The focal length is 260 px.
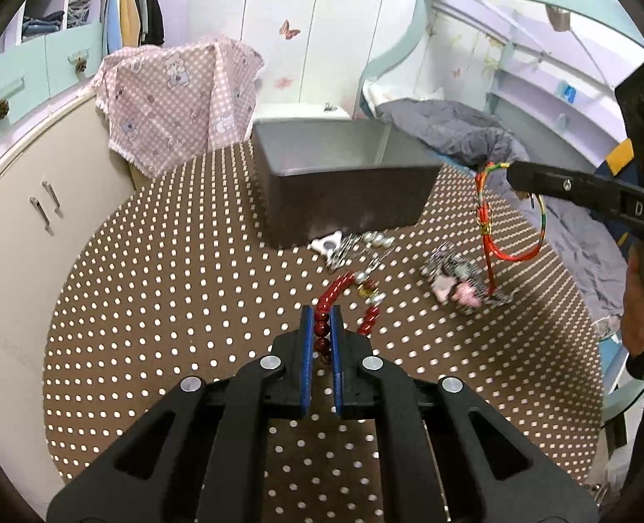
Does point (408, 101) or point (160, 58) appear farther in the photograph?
point (408, 101)

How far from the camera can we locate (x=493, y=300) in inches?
7.23

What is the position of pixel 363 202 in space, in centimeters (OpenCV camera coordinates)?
(3.0, -4.3, 18.5)

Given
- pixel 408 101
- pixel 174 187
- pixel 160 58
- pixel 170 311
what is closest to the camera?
pixel 170 311

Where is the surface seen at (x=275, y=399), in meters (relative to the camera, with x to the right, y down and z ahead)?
(-0.013, 0.041, 0.067)

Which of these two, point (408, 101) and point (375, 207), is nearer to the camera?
point (375, 207)

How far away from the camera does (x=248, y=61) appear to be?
3.051ft

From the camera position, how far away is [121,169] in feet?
2.46

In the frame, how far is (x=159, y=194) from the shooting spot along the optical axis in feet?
0.71

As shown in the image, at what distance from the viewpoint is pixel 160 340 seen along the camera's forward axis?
0.435 feet

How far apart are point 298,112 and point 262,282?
137.1 cm

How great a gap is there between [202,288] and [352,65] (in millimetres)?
1661

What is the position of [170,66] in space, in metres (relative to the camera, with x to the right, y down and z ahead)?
(-0.499, -0.628, 0.549)

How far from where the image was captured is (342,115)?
4.257 feet

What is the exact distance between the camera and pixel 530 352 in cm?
15.3

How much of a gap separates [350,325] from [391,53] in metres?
1.74

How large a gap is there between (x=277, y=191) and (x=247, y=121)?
1197 millimetres

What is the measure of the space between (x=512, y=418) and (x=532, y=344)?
0.240 ft

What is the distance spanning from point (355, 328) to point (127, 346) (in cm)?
15.0

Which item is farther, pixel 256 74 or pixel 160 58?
pixel 256 74

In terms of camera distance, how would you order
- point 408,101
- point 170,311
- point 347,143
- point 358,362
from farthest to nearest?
point 408,101
point 347,143
point 170,311
point 358,362

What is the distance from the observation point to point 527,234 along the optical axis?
26.3 centimetres

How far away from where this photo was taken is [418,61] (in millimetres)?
1239
